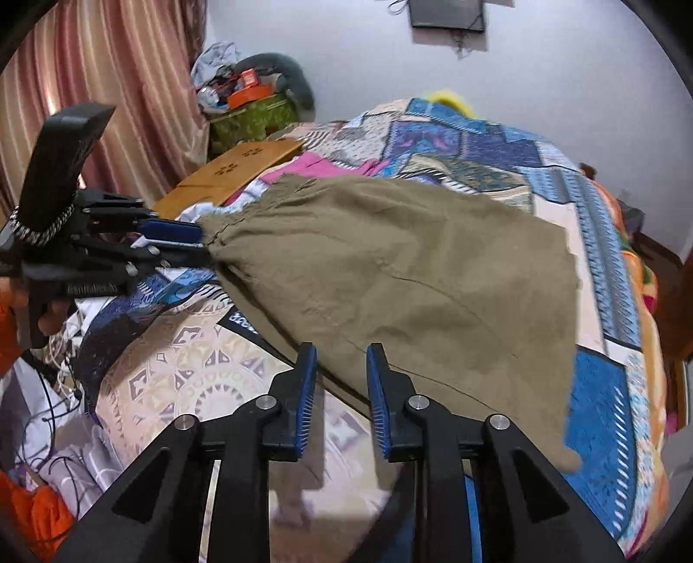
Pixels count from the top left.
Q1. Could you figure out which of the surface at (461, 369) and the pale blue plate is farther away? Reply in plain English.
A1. I don't see a pale blue plate.

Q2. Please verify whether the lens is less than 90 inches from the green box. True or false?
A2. true

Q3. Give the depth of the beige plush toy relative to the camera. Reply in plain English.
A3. No beige plush toy in view, so I can't say.

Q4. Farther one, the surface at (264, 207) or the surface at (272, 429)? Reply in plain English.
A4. That would be the surface at (264, 207).

